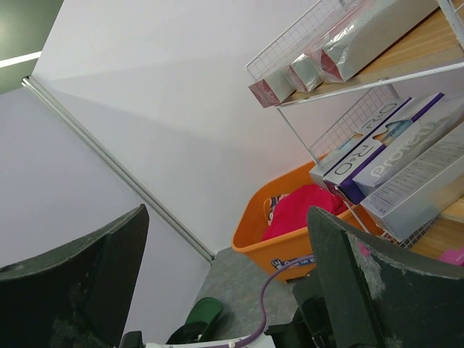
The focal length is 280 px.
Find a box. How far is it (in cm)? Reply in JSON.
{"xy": [429, 184], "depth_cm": 26.6}
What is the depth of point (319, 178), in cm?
43.4
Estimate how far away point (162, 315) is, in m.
0.969
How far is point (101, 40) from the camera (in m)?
0.806
